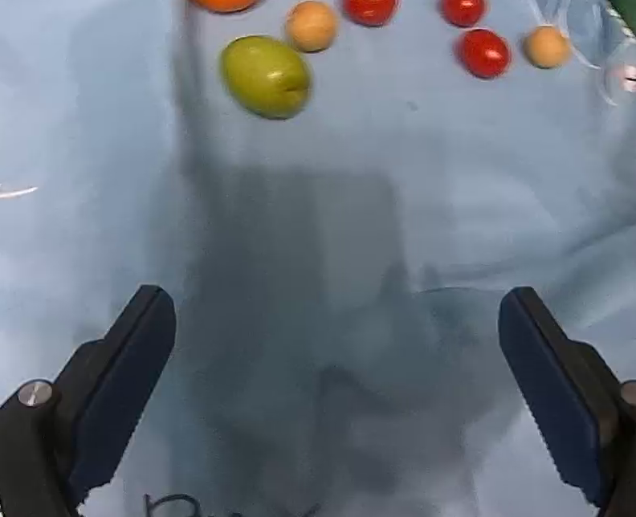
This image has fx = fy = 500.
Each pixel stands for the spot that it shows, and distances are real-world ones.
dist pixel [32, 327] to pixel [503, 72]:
25.4 cm.
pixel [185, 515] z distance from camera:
14.1 cm.
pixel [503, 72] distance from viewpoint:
23.9 cm.
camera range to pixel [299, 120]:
21.5 cm.
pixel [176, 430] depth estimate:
15.3 cm.
